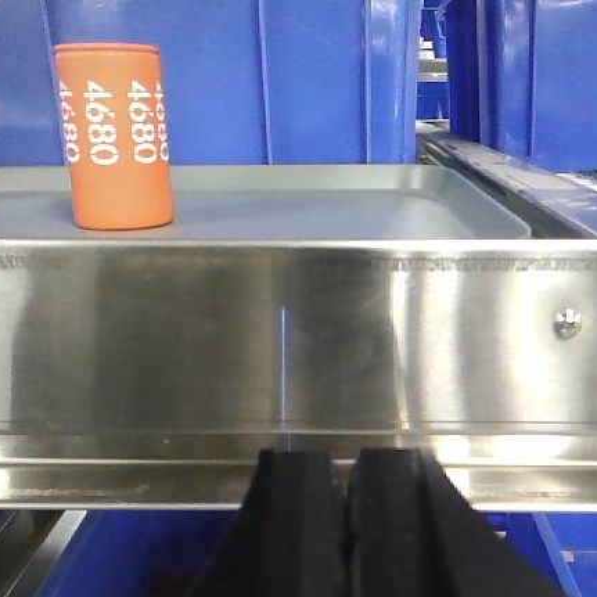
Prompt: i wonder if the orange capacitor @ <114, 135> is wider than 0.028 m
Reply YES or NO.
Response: YES

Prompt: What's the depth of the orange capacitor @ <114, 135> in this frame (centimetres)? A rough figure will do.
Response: Its depth is about 30 cm.

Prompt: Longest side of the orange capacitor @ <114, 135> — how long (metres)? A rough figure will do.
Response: It measures roughly 0.08 m.

